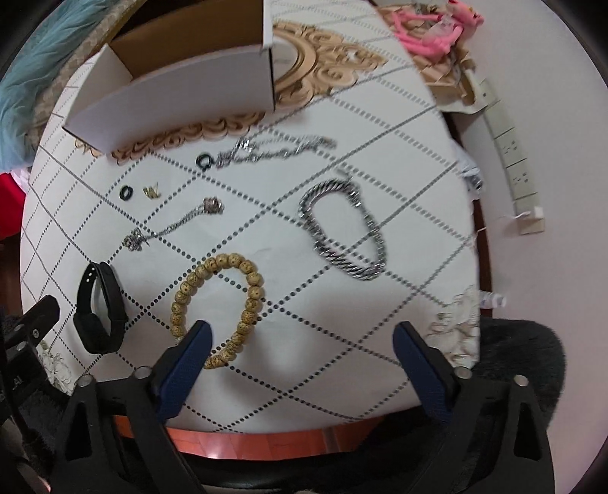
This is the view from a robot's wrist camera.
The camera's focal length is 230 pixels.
The range from the camera to pixel 294,384 is 15 cm.
The camera is separated from pixel 110,233 by 15 cm.
From the lens, pixel 200,406 is about 15 cm away.
